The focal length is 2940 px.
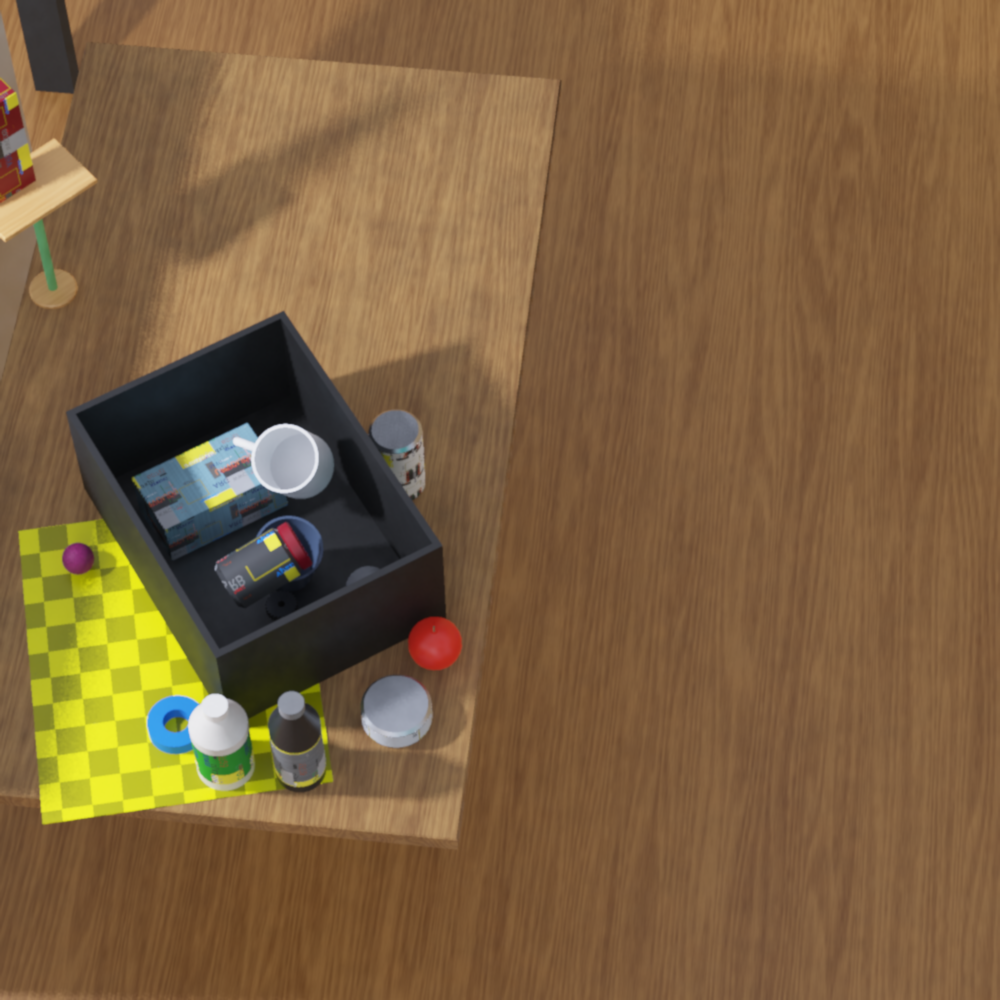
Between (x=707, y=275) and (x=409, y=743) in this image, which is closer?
(x=409, y=743)

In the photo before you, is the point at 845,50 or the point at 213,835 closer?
the point at 213,835

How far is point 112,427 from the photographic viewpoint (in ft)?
11.922

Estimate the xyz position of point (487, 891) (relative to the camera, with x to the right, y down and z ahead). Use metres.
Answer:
(-0.017, 0.542, 4.068)

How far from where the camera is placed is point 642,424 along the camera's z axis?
4488 mm

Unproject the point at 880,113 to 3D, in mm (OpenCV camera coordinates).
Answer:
(623, -633, 4816)

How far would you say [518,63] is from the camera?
4884 millimetres

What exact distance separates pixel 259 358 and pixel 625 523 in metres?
0.883

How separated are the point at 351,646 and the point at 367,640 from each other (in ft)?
0.073

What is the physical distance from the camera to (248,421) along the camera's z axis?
3.765 metres

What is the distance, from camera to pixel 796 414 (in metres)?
4.495

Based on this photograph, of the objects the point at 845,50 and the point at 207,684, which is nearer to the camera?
the point at 207,684

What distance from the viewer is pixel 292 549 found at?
3488 millimetres

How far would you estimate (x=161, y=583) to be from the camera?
3499mm

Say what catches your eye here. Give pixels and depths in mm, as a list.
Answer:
- ball (78,558): 3617 mm
- box (204,494): 3622 mm

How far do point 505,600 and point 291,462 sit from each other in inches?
30.30

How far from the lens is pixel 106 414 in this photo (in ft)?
11.833

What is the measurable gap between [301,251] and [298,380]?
0.276 meters
